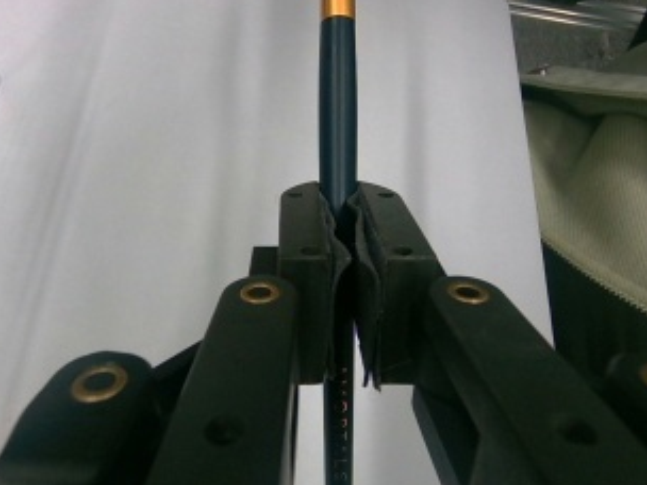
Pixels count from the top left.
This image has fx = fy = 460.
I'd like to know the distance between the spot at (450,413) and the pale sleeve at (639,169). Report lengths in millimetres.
238mm
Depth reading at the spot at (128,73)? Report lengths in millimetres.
204mm
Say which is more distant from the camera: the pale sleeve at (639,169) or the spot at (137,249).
The pale sleeve at (639,169)
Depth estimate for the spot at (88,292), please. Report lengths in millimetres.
166mm
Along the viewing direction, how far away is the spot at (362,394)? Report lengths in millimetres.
166mm
